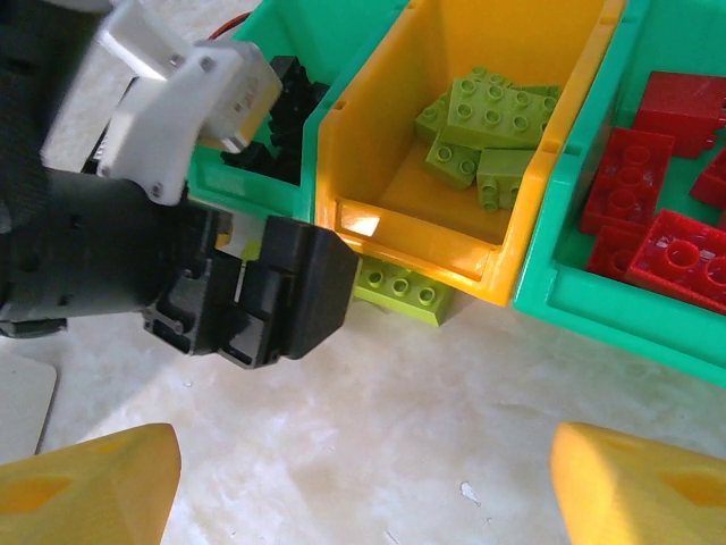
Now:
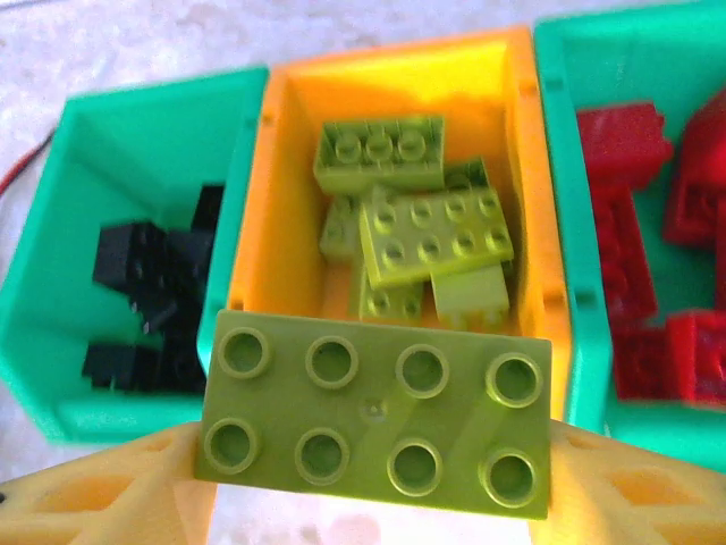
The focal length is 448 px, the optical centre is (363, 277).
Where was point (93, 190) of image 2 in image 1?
[278, 37]
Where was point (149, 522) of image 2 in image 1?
on the gripper
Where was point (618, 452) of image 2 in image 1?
on the gripper
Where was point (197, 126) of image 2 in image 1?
[364, 14]
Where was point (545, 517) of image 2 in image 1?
on the gripper
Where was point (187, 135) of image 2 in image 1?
[354, 20]
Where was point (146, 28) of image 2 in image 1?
out of view
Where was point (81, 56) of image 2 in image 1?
out of view
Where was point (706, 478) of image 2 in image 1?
on the gripper
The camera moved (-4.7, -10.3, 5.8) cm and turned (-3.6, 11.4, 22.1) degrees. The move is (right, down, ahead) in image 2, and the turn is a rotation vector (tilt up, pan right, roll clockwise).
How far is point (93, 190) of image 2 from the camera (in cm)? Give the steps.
In image 1: (278, 37)
Lens distortion: small
With the camera's turn undone = (278, 37) rotated by (3.6, -11.4, -22.1) degrees = (75, 53)
Parallax in y = 53 - 190 = -137 px
Pixels from centre = 53 - 277 = -224 px
Depth = (focal length · move down - pixels from centre · move ahead) / parallax = (448 · (-10.3) - (-224) · 5.8) / (-137) = (-4614.4 - (-1299.2)) / (-137) = -3315.2 / (-137) = 24.2 cm
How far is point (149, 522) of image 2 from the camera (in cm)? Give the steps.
In image 1: it moves with the camera, so can't triangulate
Depth ≈ 6.8 cm
